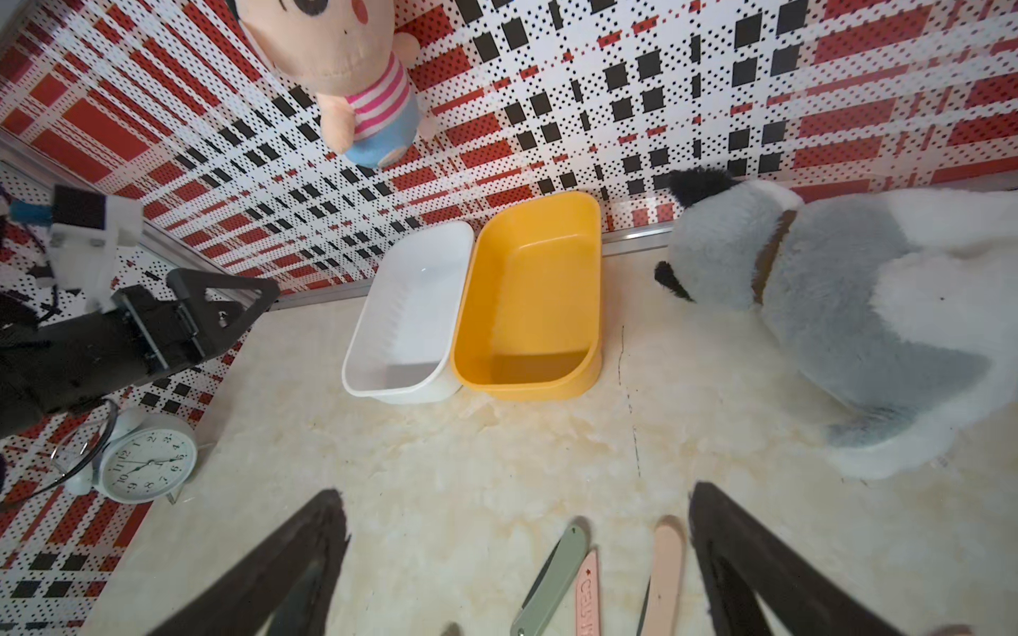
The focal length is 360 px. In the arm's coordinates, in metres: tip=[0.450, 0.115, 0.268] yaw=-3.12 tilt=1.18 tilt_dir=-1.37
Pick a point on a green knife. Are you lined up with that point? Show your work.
Green knife: at (567, 555)
Where the gripper would land if lowered straight down: (639, 586)
Error right in the image: about -0.054 m
Error up in the image: about 0.020 m
Image right, in the arm's axes = (cos(yaw), sin(yaw)) = (cos(-3.12), sin(-3.12)) = (-1.000, -0.022)
Image up, in the arm's axes = (-sin(yaw), cos(yaw)) = (0.022, -1.000)
Move = error right * image right + error up * image up = -0.054 * (-1.000, -0.022) + 0.020 * (0.022, -1.000) = (0.054, -0.019) m
Goal = tip + move = (0.450, 0.115) + (0.054, -0.019) = (0.504, 0.096) m
Distance to move = sqrt(0.054^2 + (-0.019)^2) = 0.057 m
Lined up (within 0.02 m)? 0.057 >= 0.02, so no
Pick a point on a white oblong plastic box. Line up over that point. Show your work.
White oblong plastic box: at (397, 369)
Where the gripper would land if lowered straight down: (639, 586)
Error right in the image: about -0.283 m
Error up in the image: about 0.241 m
Image right, in the arm's axes = (cos(yaw), sin(yaw)) = (cos(-3.12), sin(-3.12)) = (-1.000, -0.022)
Image up, in the arm's axes = (-sin(yaw), cos(yaw)) = (0.022, -1.000)
Move = error right * image right + error up * image up = -0.283 * (-1.000, -0.022) + 0.241 * (0.022, -1.000) = (0.288, -0.235) m
Goal = tip + move = (0.450, 0.115) + (0.288, -0.235) = (0.738, -0.120) m
Distance to move = sqrt(0.288^2 + (-0.235)^2) = 0.372 m
Lined up to begin with (within 0.02 m)? 0.372 >= 0.02, so no
